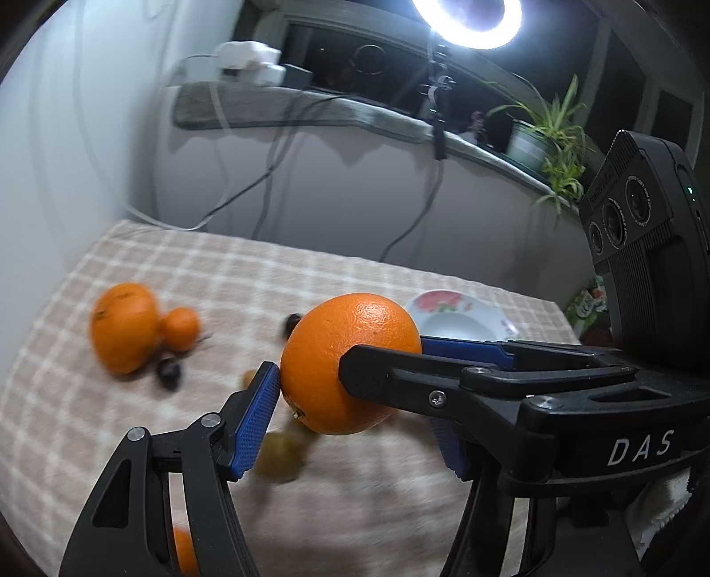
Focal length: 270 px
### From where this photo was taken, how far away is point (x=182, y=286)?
24.7 cm, roughly.

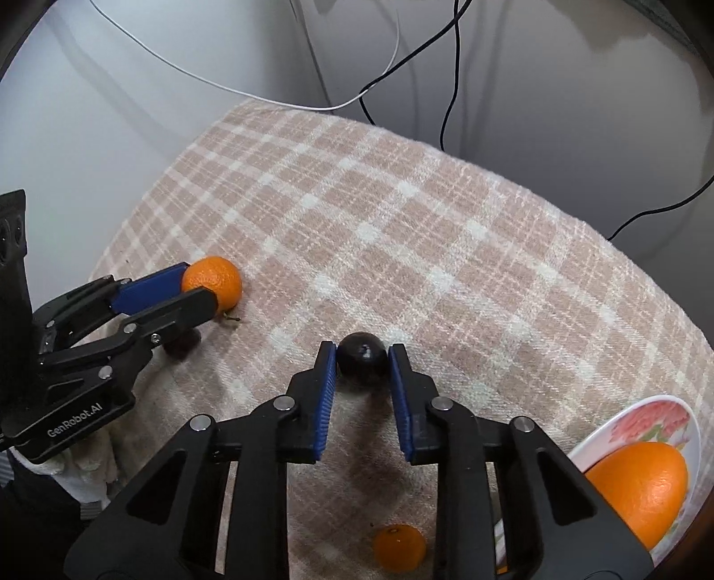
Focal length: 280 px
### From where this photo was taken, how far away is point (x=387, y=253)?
14.8 cm, roughly.

